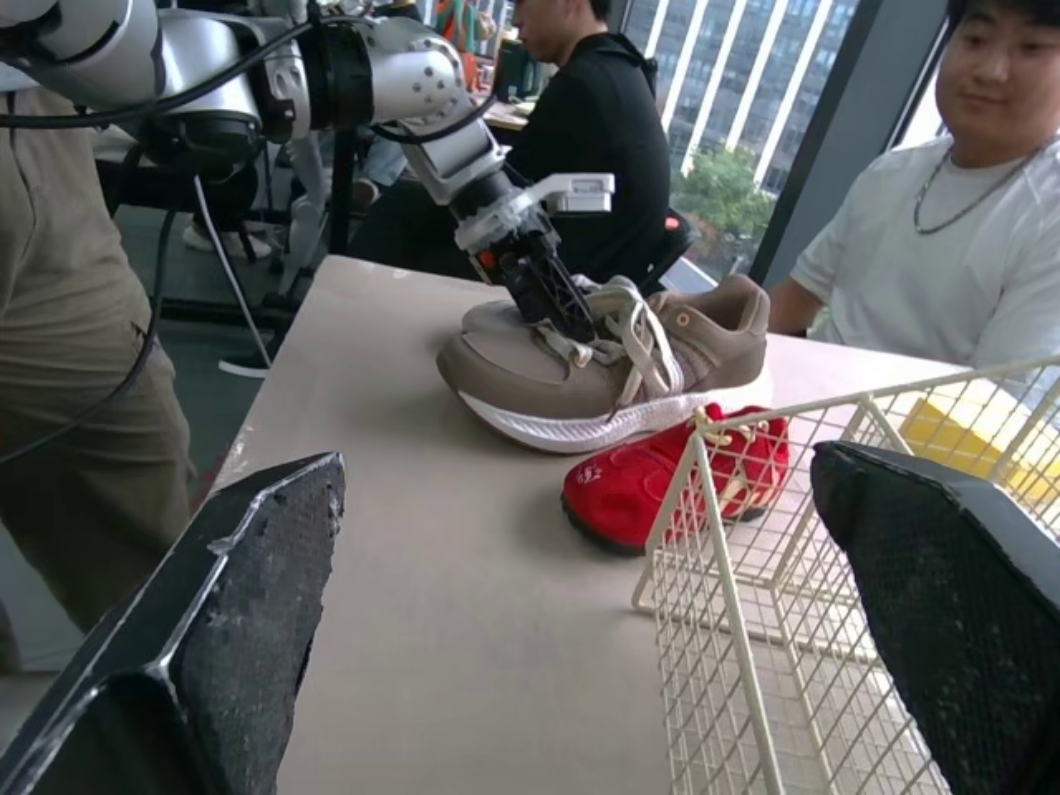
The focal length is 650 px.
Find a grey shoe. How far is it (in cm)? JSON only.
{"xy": [554, 393], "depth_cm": 41.1}
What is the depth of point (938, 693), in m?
0.073
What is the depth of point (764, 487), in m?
0.370
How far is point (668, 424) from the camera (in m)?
0.452
